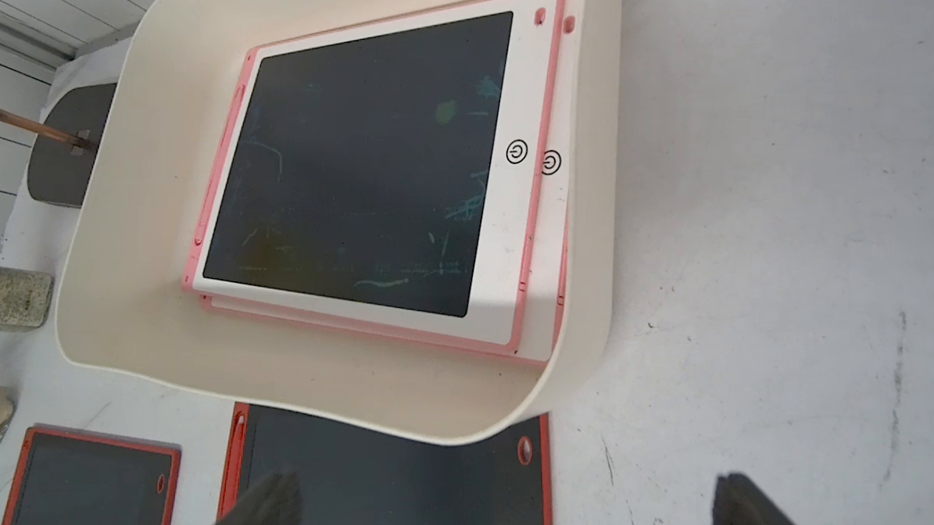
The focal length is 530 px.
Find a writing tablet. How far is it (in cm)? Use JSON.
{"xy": [365, 224], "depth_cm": 31.6}
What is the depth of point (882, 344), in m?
0.194
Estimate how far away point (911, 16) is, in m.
0.218
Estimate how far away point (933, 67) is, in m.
0.209
